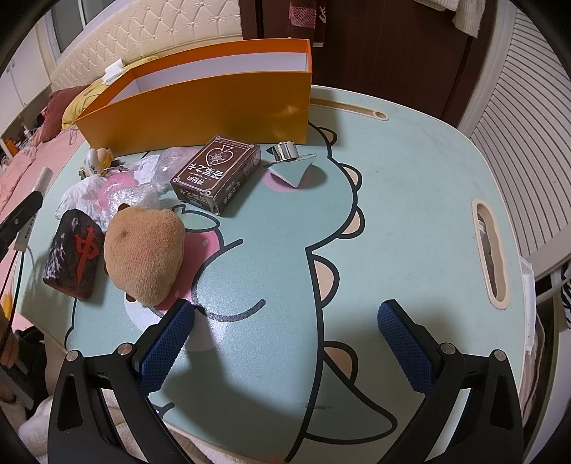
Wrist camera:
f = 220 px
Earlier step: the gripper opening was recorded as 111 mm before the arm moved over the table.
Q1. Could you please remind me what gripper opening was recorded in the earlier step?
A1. The recorded gripper opening was 111 mm.

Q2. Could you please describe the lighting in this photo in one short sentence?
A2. The scene is lit by soft, fairly even indoor light with gentle shadows on the table.

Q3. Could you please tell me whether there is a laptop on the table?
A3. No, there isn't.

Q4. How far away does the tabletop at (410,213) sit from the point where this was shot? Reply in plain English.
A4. Its depth is about 5.5 inches.

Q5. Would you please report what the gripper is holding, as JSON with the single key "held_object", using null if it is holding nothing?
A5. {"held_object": null}

